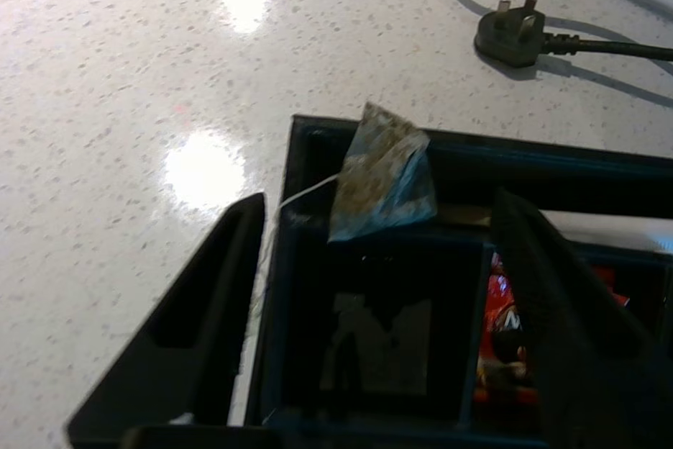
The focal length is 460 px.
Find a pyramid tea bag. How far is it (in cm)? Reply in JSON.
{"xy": [383, 173], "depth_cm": 15.9}
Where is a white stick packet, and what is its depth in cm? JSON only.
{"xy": [658, 237], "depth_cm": 18.3}
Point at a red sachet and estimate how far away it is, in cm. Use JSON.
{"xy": [504, 324], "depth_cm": 21.2}
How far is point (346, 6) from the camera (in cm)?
28.3
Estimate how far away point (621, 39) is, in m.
0.296
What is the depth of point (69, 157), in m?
0.257
